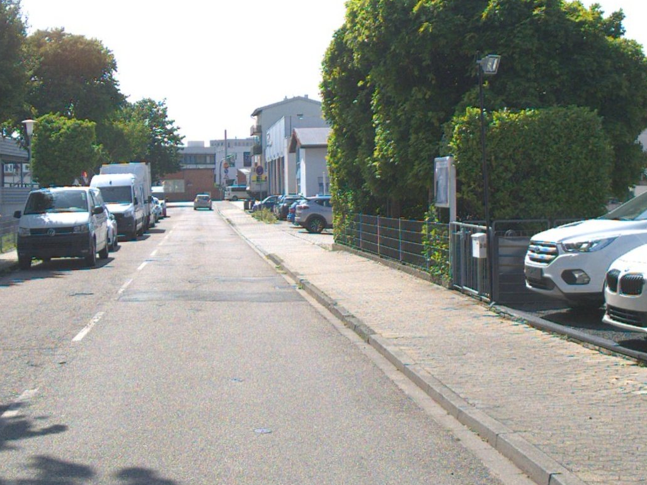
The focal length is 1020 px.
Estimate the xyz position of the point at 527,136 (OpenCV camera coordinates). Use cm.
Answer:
(328, -163, 1670)

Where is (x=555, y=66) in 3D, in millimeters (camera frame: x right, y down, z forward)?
(4065, -2955, 18186)

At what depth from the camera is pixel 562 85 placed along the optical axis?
18.5 meters

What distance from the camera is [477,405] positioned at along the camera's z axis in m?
7.91

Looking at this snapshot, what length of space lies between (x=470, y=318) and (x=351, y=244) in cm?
1473

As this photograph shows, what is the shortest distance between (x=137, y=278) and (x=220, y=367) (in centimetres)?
1168

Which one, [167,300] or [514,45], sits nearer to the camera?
[167,300]

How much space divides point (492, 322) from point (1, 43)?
1739 cm

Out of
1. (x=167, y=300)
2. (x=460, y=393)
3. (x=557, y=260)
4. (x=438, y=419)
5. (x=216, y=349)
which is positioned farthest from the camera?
(x=167, y=300)

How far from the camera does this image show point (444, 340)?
11152 millimetres

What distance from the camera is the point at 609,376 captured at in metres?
8.73

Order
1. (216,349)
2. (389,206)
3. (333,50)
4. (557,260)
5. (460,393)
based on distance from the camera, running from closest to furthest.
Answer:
(460,393) → (216,349) → (557,260) → (333,50) → (389,206)

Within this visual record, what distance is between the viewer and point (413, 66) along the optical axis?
19215 mm

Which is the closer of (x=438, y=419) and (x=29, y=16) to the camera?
(x=438, y=419)

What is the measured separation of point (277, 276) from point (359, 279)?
3293 mm

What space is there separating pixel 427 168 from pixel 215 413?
39.7 feet

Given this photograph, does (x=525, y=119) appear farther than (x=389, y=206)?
No

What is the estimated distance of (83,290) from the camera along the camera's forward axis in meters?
18.3

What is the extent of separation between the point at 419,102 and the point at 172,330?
8937 millimetres

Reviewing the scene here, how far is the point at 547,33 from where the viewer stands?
18.3m

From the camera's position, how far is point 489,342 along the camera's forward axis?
11.0 meters

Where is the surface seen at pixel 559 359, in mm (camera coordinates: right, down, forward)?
(2195, 1041, 9761)

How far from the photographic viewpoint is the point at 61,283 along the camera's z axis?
20.0m
